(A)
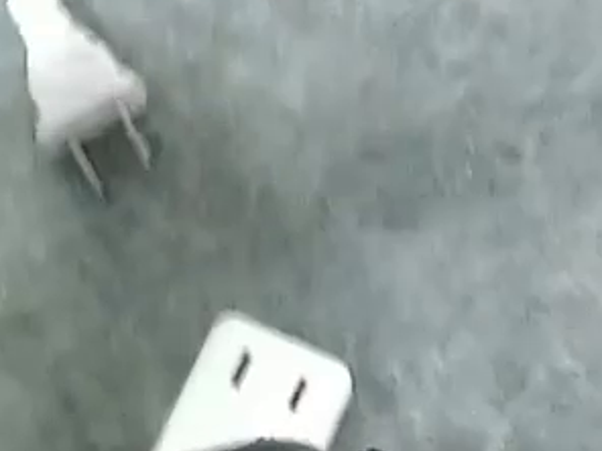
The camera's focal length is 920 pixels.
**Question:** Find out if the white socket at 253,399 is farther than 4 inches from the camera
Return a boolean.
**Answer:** True

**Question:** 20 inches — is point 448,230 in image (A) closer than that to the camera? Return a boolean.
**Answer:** True

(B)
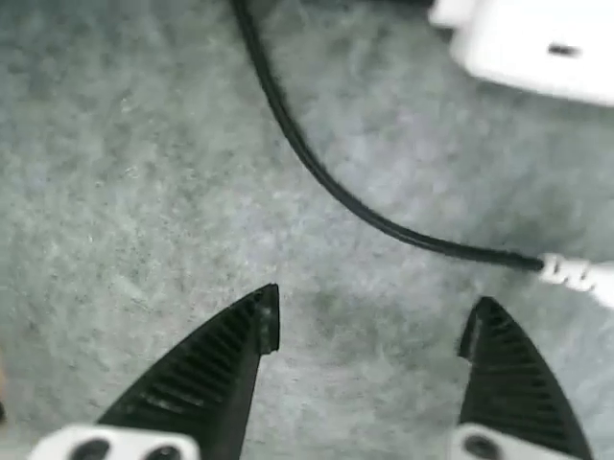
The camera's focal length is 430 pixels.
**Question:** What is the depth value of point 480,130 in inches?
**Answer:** 5.2 inches.

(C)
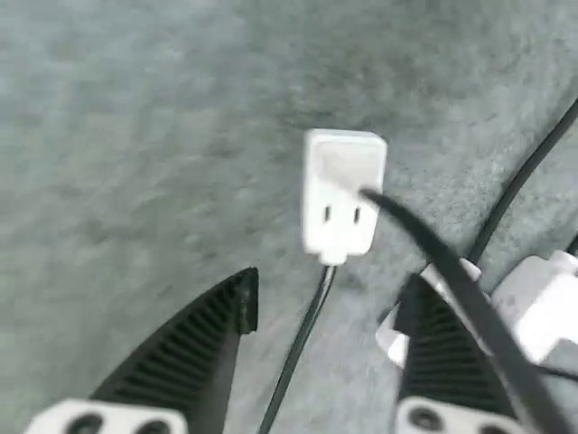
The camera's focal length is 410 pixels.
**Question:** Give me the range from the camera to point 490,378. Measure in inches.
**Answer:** 3.5 inches.

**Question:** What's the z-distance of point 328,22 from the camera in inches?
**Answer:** 6.5 inches.

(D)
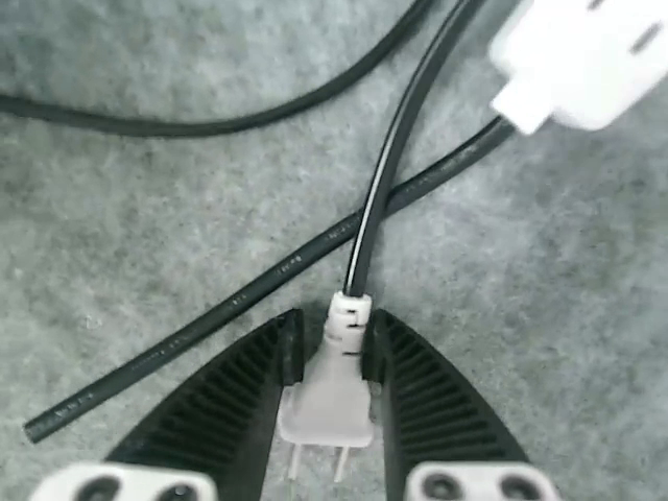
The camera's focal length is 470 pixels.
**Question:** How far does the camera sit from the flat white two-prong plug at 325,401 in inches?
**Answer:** 4.8 inches.

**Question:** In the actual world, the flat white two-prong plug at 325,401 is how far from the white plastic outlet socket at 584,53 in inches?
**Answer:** 3.9 inches.

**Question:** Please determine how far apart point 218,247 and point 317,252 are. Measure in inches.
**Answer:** 1.0 inches.

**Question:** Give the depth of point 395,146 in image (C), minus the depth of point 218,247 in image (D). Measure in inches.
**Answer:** 2.2 inches.

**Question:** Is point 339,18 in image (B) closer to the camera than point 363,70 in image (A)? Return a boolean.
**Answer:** True

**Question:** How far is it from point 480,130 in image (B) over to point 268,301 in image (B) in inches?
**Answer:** 3.2 inches.

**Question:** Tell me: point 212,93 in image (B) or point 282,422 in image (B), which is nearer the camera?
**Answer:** Point 212,93 in image (B).

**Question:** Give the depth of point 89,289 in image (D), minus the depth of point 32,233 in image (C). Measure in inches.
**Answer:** -2.0 inches.

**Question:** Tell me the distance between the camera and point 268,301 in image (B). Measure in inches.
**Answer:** 4.5 inches.

